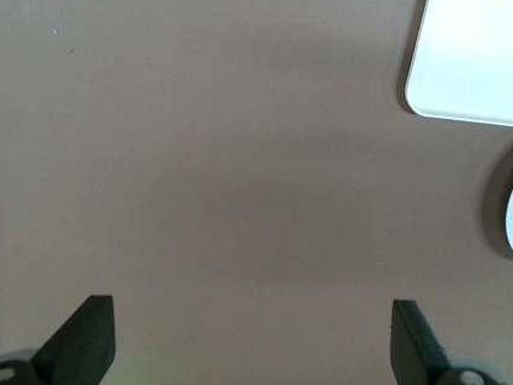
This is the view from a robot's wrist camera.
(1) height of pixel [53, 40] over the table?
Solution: It's 0.000 metres up.
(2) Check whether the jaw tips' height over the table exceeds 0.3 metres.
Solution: yes
